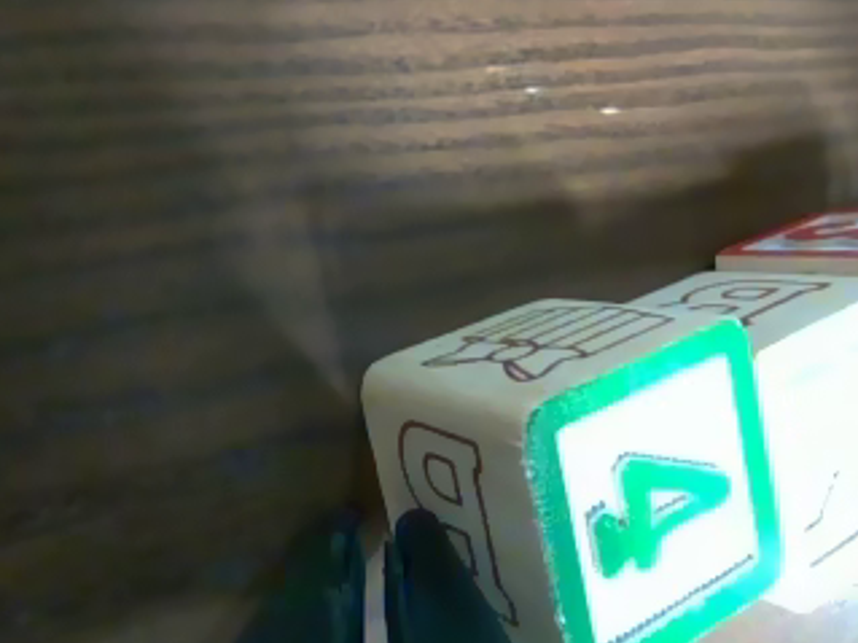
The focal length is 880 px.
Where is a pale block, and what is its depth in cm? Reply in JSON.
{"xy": [560, 421], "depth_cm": 7.5}
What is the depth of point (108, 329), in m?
0.09
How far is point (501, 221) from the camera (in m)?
0.11
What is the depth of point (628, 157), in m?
0.12
